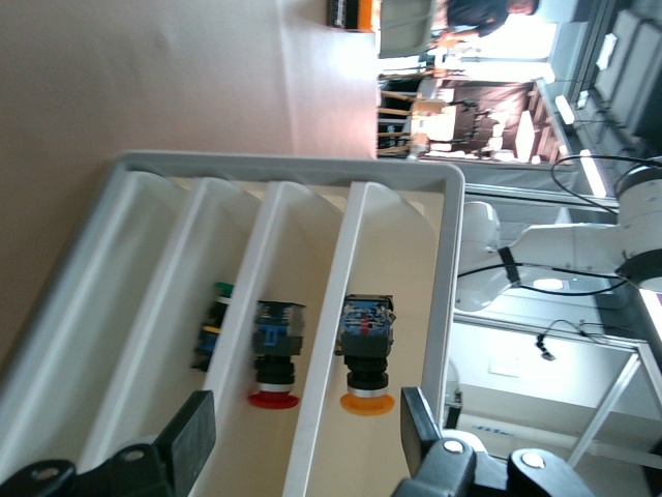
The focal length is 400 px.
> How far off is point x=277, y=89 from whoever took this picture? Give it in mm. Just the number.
630
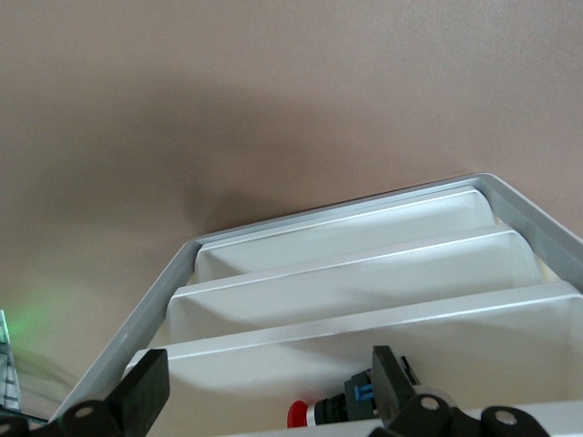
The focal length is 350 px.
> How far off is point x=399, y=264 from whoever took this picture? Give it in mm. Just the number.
240
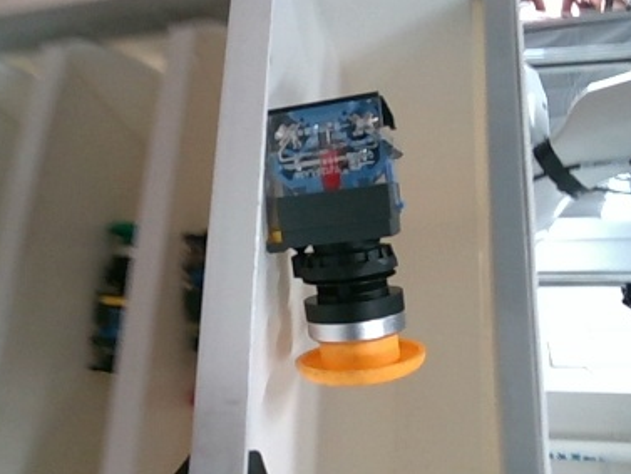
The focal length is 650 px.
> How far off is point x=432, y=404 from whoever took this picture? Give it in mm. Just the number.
248
